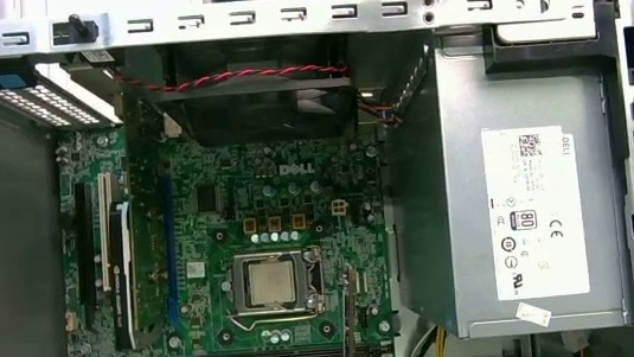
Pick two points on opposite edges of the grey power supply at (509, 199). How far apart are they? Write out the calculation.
Physical size ≈ 11.8 cm
Edges: (500, 76), (519, 333)
Size in pixels = sqrt((519 - 500)^2 + (333 - 76)^2) = 258 px
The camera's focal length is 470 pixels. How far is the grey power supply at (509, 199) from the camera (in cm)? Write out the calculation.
Depth = focal length * physical size / size in pixels = 470 * 11.8 / 258 = 21.5 cm
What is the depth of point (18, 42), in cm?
20.0
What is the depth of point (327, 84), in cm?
21.6
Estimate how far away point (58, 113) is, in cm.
31.7
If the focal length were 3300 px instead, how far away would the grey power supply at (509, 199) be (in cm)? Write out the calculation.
Depth = focal length * physical size / size in pixels = 3300 * 11.8 / 258 = 150.9 cm
